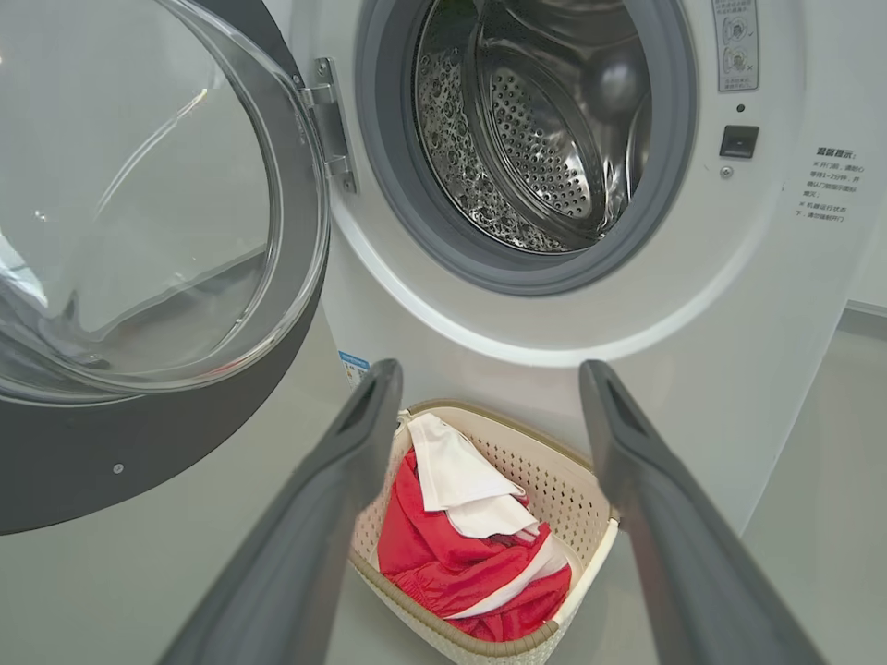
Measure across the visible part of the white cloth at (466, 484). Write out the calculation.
Real span ≈ 7.1 cm
Opposite edges: (443, 510), (487, 462)
Span in pixels = √((487 − 443)² + (510 − 462)²) = 65 px
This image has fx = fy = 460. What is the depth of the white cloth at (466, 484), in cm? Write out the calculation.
Distance = focal length × real span / span in pixels = 460 × 7.1 / 65 = 50.2 cm
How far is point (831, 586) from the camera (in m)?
0.474
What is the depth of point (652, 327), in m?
0.395
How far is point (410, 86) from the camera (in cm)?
46.3
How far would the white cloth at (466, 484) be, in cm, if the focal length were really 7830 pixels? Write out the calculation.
Distance = focal length × real span / span in pixels = 7830 × 7.1 / 65 = 855.3 cm
